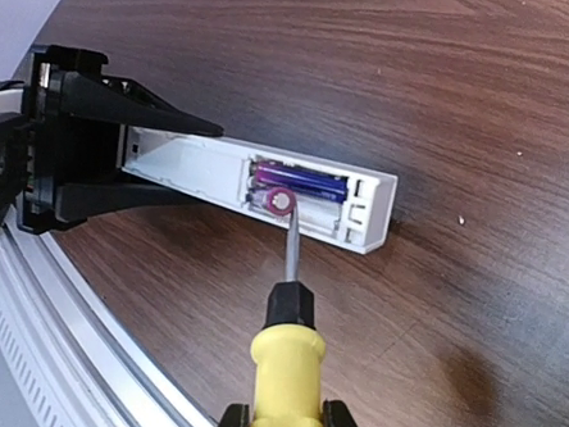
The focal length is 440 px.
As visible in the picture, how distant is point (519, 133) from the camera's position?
0.601 ft

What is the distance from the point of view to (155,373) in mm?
246

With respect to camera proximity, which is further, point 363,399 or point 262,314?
point 262,314

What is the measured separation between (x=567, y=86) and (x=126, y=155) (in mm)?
236

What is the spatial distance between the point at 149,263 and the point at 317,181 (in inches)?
6.18

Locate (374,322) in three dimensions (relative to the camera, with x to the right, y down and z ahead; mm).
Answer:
(41, 50, 193)

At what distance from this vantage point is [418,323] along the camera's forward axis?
0.601 ft

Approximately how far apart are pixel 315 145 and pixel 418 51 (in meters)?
0.08

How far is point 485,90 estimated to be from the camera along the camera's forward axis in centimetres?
19.8

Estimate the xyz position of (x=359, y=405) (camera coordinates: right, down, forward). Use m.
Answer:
(0.034, 0.088, 0.184)

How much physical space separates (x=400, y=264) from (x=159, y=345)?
15.2cm

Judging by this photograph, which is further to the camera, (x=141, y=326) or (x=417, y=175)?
(x=141, y=326)

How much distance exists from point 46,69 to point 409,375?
8.90 inches

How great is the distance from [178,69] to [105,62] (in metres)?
0.10

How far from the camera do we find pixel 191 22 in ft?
1.12

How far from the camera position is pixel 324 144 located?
23.7 cm

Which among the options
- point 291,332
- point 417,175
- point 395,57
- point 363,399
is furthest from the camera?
point 395,57

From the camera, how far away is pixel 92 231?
0.32 metres

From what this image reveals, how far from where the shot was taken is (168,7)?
1.219 feet

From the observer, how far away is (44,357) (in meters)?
0.30

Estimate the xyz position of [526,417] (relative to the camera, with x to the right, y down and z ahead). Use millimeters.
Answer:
(99, 85, 147)

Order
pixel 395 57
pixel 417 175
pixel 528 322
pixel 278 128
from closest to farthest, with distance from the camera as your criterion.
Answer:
1. pixel 528 322
2. pixel 417 175
3. pixel 395 57
4. pixel 278 128
